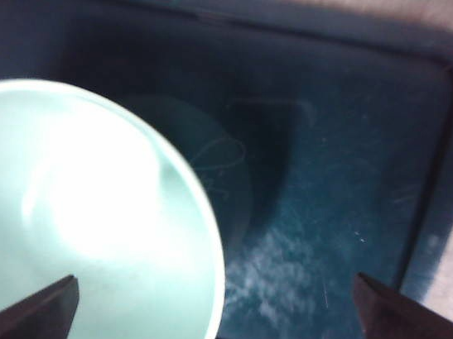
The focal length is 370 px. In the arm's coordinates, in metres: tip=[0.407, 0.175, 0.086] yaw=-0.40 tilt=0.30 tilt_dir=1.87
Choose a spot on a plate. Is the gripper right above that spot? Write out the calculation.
Plate: at (142, 272)
Going straight down, the gripper lands at: (218, 285)
Gap right in the picture: about -0.043 m
Gap up in the picture: about -0.013 m (measured in the arm's xy plane; from this camera angle, the point appears above the landing spot)
Picture right, in the arm's axes = (cos(yaw), sin(yaw)) = (cos(-0.40), sin(-0.40)) = (0.921, -0.389)
Picture up, in the arm's axes = (-sin(yaw), cos(yaw)) = (0.389, 0.921)
Move = gap right * picture right + gap up * picture up = -0.043 * (0.921, -0.389) + (-0.013) * (0.389, 0.921) = (-0.045, 0.005) m
Goal = tip + move = (0.407, 0.175) + (-0.045, 0.005) = (0.362, 0.180) m
Distance to move = sqrt((-0.045)^2 + 0.005^2) = 0.045 m
Lined up (within 0.02 m)? 0.045 >= 0.02, so no
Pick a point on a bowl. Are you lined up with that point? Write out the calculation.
Bowl: at (69, 223)
Going straight down, the gripper lands at: (218, 285)
Gap right in the picture: about -0.079 m
Gap up in the picture: about 0.008 m
Picture right, in the arm's axes = (cos(yaw), sin(yaw)) = (cos(-0.40), sin(-0.40)) = (0.921, -0.389)
Picture up, in the arm's axes = (-sin(yaw), cos(yaw)) = (0.389, 0.921)
Move = gap right * picture right + gap up * picture up = -0.079 * (0.921, -0.389) + 0.008 * (0.389, 0.921) = (-0.070, 0.038) m
Goal = tip + move = (0.407, 0.175) + (-0.070, 0.038) = (0.337, 0.213) m
Distance to move = sqrt((-0.070)^2 + 0.038^2) = 0.080 m
Lined up (within 0.02 m)? 0.080 >= 0.02, so no
